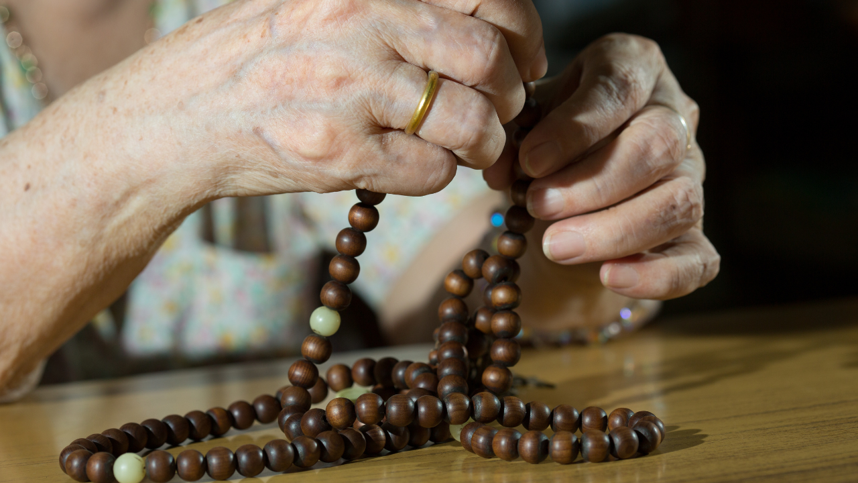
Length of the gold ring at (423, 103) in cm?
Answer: roughly 1.9 cm
